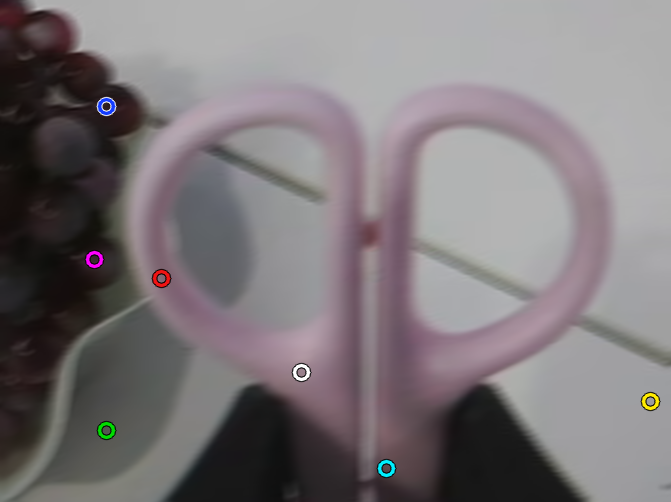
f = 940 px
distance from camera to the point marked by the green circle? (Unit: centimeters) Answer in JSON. {"value_cm": 33}
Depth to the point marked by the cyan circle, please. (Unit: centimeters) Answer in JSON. {"value_cm": 12}
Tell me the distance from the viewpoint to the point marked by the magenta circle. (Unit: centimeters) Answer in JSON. {"value_cm": 31}
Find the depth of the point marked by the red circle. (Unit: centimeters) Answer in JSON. {"value_cm": 11}
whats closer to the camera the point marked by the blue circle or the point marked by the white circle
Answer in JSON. {"value": "point marked by the white circle"}
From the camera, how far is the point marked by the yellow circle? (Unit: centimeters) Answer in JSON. {"value_cm": 28}
